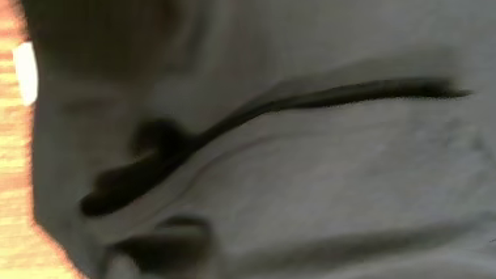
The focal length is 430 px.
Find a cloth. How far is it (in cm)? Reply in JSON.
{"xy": [347, 87], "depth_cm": 18.0}
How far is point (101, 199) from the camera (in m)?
0.205
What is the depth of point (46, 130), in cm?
18.5
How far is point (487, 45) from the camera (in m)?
0.175
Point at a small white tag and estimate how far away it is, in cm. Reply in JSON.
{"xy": [24, 54], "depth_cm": 16.8}
